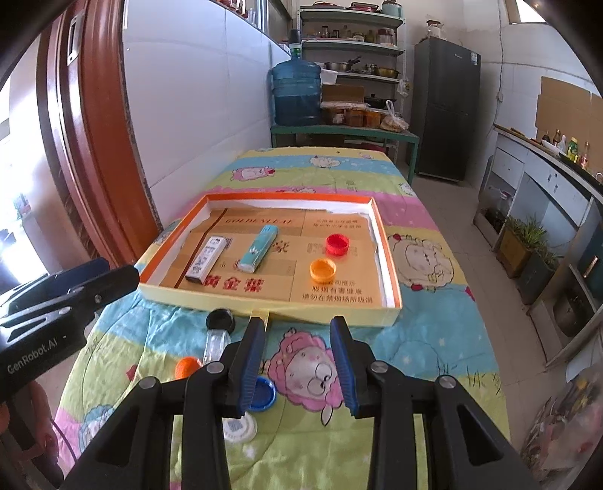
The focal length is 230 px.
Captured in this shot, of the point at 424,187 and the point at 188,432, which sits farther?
the point at 424,187

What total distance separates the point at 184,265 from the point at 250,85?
2.806ft

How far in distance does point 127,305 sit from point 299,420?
25.8cm

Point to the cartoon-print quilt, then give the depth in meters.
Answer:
[433, 339], 0.206 meters

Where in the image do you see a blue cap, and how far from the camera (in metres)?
(263,394), 0.173 metres

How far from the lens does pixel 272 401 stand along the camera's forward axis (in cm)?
16.3

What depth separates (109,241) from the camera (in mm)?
319

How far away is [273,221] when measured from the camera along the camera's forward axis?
0.370m

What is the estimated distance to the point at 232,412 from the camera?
64 millimetres

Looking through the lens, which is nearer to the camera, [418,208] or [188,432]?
[188,432]

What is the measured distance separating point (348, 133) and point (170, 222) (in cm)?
103.1

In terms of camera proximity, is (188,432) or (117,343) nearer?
(188,432)

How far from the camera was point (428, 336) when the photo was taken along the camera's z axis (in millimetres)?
209

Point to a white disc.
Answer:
(238, 428)

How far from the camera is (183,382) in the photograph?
2.83 inches

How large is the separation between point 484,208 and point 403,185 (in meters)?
1.302

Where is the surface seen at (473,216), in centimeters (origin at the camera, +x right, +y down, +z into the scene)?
(138.4, -37.4, 142.8)

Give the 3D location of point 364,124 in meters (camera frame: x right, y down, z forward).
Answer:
(0.362, -0.771, 1.089)

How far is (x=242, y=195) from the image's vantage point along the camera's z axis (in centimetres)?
39.0

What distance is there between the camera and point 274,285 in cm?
26.8
